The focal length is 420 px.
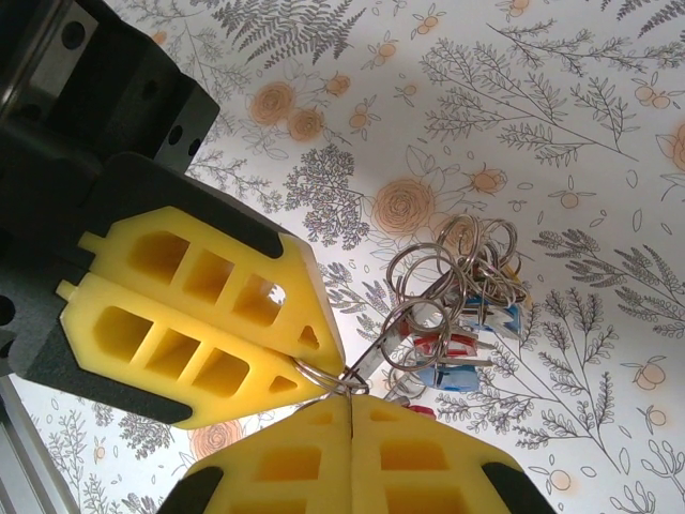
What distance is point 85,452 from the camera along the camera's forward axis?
307 mm

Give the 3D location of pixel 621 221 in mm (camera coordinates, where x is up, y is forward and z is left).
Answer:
(20, 227, -151)

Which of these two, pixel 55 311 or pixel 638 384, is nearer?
pixel 55 311

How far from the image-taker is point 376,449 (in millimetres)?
68

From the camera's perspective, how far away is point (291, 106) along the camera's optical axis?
33.0 centimetres

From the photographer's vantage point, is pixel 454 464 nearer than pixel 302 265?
Yes

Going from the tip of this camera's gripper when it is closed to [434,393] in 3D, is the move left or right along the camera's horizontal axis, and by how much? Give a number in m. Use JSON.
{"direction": "right", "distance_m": 0.049}

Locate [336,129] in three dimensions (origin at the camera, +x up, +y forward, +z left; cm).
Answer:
(9.4, 31.0, 0.7)

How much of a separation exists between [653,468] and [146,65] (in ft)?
0.856

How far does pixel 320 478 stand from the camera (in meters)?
0.061

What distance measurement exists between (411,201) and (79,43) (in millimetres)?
207

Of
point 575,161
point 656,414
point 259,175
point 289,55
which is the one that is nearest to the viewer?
point 656,414

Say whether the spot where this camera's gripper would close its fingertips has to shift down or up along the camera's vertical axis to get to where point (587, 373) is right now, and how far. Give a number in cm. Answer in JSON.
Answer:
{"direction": "down", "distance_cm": 2.4}

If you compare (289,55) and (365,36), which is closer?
(365,36)

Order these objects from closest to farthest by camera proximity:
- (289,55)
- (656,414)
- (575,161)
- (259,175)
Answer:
(656,414) < (575,161) < (259,175) < (289,55)

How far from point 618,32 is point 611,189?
0.106 m

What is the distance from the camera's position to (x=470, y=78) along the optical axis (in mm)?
283

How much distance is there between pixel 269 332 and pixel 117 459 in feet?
0.910

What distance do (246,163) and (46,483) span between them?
11.24 inches

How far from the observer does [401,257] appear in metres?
0.261

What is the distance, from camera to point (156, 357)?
0.306 ft

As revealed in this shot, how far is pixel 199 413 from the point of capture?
0.097 meters

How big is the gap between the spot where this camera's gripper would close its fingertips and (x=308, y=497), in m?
0.037

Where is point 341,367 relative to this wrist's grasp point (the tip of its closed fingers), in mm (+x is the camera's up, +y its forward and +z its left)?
(7, 13, 2)

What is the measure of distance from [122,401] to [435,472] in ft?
0.231

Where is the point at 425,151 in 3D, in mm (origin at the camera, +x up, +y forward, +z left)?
(70, 280, -53)

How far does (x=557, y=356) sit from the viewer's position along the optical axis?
22.0 cm
